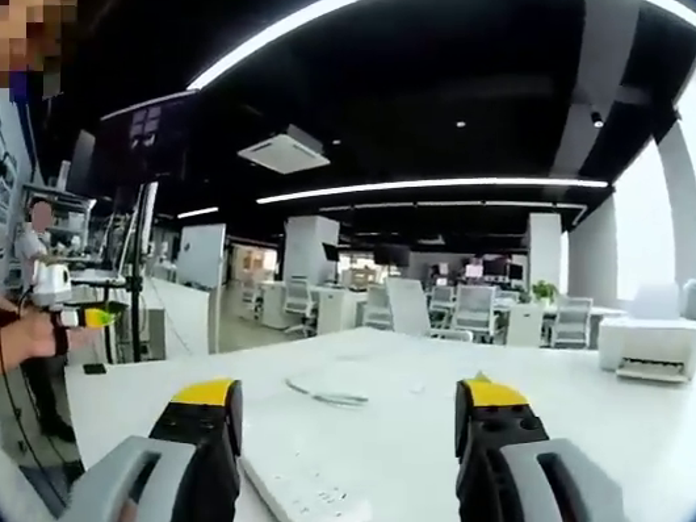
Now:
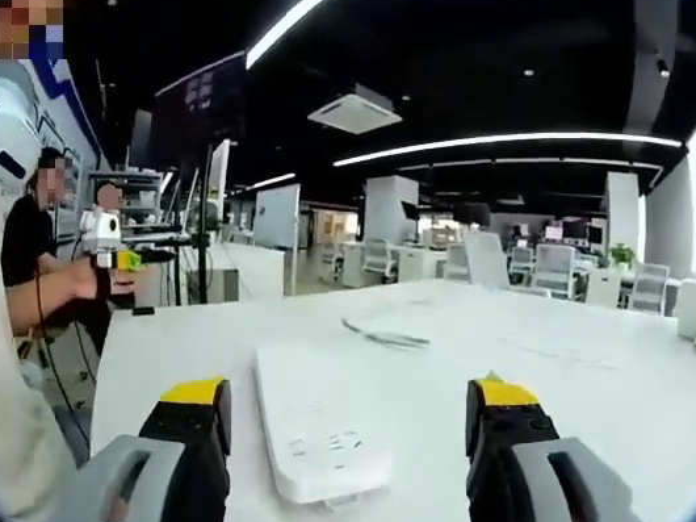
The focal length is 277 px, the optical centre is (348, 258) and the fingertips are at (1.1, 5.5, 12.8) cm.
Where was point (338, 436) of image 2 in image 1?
[326, 493]
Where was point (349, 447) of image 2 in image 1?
[339, 499]
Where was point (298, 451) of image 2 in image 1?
[301, 507]
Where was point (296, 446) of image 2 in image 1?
[298, 503]
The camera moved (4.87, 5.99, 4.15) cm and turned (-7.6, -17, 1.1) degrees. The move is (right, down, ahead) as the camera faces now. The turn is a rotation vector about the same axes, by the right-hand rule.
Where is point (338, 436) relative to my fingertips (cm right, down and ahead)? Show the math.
Match in image 1: (326, 493)
Lens distortion: significant, but it mostly cancels in the depth
Corrected for the turn = (326, 493) rotated by (7.6, 17, -1.1) degrees = (411, 440)
Parallax in x = 411 - 338 = 73 px
Pixels from centre = 411 - 348 = 63 px
Depth = (focal length · move right - pixels from centre · move ahead) / parallax = (277 · 4.87 - 63 · 4.15) / 73 = (1348.99 - 261.45) / 73 = 1087.54 / 73 = 14.9 cm
Right of the camera ≈ -0.6 cm
Down from the camera ≈ 11.3 cm
From the fingertips = (right, down, depth) - fingertips = (-0.6, 11.3, 14.9) - (1.1, 5.5, 12.8) = (-1.7, 5.8, 2.1) cm
Is that point where the fingertips would close? no
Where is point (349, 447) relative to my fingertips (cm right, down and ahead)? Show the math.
Match in image 1: (339, 499)
Lens distortion: significant, but it mostly cancels in the depth
Corrected for the turn = (339, 499) rotated by (7.6, 17, -1.1) degrees = (424, 447)
Parallax in x = 424 - 349 = 75 px
Pixels from centre = 424 - 348 = 76 px
Depth = (focal length · move right - pixels from centre · move ahead) / parallax = (277 · 4.87 - 76 · 4.15) / 75 = (1348.99 - 315.4) / 75 = 1033.59 / 75 = 13.8 cm
Right of the camera ≈ 0.1 cm
Down from the camera ≈ 11.3 cm
From the fingertips = (right, down, depth) - fingertips = (0.1, 11.3, 13.8) - (1.1, 5.5, 12.8) = (-1.0, 5.8, 1.0) cm
Is that point where the fingertips would close? no
